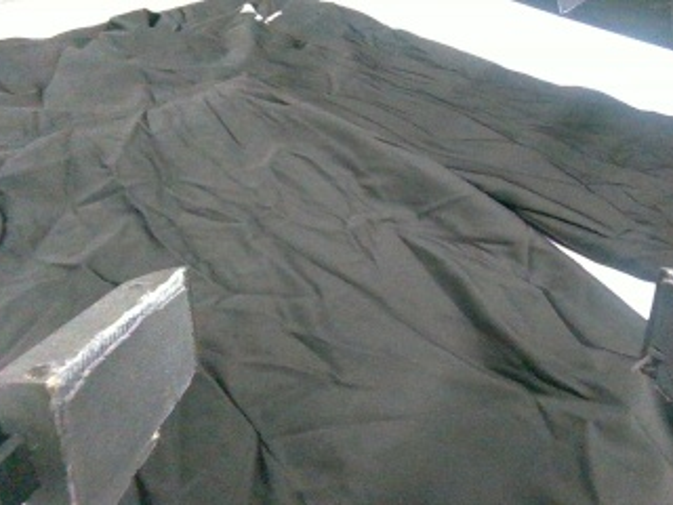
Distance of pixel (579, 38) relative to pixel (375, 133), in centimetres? Around 31.1 cm.
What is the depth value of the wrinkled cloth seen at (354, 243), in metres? Around 0.206 m.
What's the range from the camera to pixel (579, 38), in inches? Around 17.0 in.
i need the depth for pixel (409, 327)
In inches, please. Around 6.9 in.
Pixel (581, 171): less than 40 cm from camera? Yep.
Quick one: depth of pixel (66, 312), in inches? Around 6.6 in.
